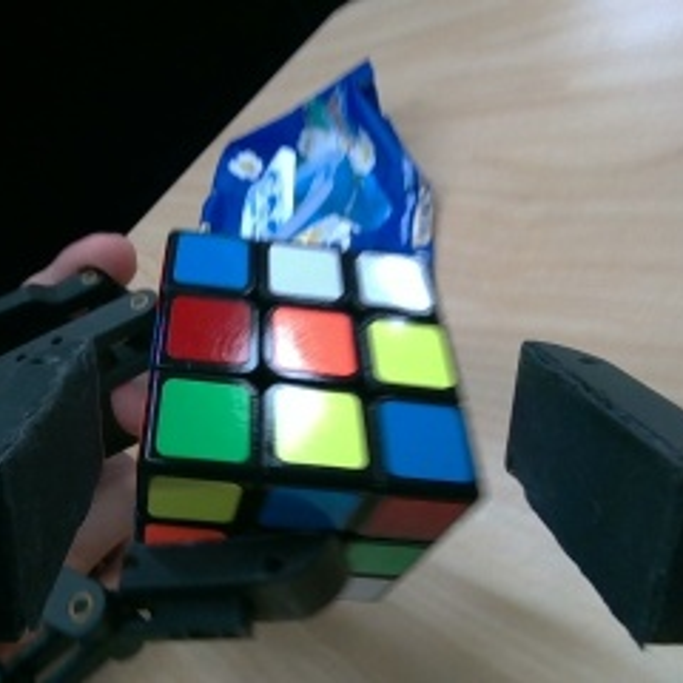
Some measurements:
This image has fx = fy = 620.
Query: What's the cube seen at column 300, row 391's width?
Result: 5.3 cm
